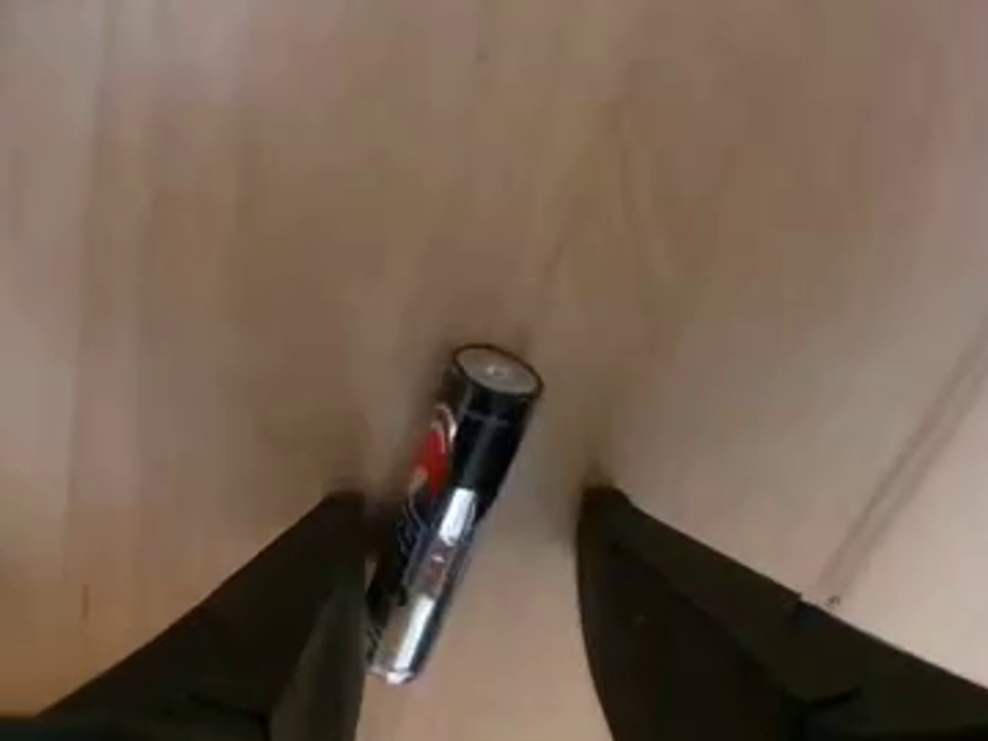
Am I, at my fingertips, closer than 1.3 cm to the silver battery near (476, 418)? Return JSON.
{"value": false}
